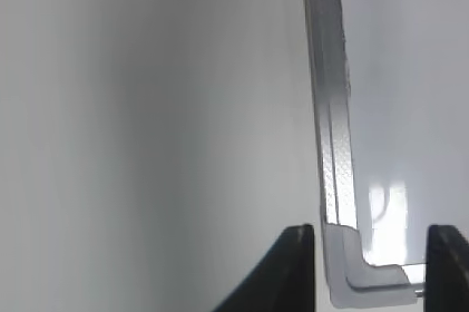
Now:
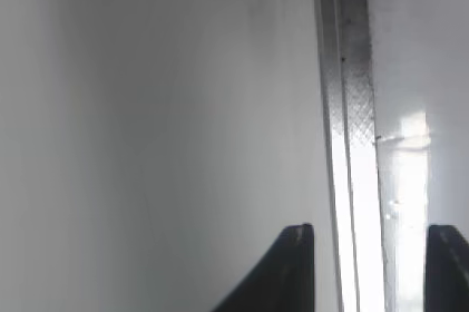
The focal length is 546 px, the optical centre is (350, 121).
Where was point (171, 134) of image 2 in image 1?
out of view
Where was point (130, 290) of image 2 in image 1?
[164, 63]
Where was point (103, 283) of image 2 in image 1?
[144, 57]
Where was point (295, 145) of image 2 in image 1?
out of view
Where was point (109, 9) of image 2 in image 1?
out of view
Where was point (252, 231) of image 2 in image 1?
[252, 19]
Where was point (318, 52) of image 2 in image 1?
out of view
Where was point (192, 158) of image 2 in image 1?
out of view
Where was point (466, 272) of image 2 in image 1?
on the gripper
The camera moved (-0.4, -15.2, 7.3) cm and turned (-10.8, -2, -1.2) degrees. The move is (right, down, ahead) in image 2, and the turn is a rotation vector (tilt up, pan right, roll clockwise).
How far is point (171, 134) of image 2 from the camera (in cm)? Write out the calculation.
Match in image 1: out of view, so can't triangulate
Depth ≈ 19.9 cm
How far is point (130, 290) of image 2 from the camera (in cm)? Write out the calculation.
Match in image 1: (164, 63)
Lens distortion: small
With the camera's turn undone = (164, 63) rotated by (10.8, 2, 1.2) degrees = (181, -47)
Disparity in y = -47 - 290 = -337 px
Pixels from centre = -47 - 121 = -168 px
Depth = (focal length × move down - pixels from centre × move ahead) / disparity = (546 × (-15.2) - (-168) × 7.3) / (-337) = (-8299.2 - (-1226.4)) / (-337) = -7072.8 / (-337) = 21.0 cm
